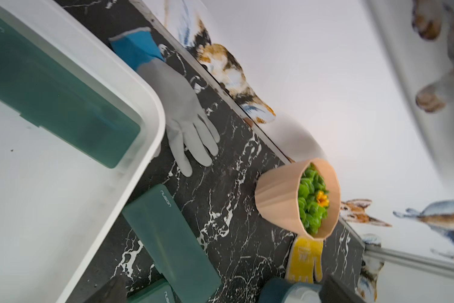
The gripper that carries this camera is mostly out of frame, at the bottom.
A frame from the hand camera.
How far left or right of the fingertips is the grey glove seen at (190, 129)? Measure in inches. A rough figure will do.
For the grey glove seen at (190, 129): 2 in left.
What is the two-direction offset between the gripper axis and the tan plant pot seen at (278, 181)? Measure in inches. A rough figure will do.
The sideways and vertical offset from the gripper's axis to the tan plant pot seen at (278, 181) is 4 in right and 4 in down.
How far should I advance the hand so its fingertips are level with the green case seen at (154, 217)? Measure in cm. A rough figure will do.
It's 17 cm.
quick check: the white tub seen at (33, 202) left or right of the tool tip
Left, no doubt.
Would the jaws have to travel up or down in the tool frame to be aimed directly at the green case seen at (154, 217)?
In the gripper's frame, the vertical direction toward the green case seen at (154, 217) is down.
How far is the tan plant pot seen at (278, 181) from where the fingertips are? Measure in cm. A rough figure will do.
About 29 cm.
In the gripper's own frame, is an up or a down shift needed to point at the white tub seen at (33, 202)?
For pointing at the white tub seen at (33, 202), the required vertical shift in the gripper frame is down.
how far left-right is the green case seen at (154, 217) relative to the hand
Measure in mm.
Estimate: 103 mm left.
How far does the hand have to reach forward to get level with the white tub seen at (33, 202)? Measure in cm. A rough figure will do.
The white tub seen at (33, 202): 14 cm.
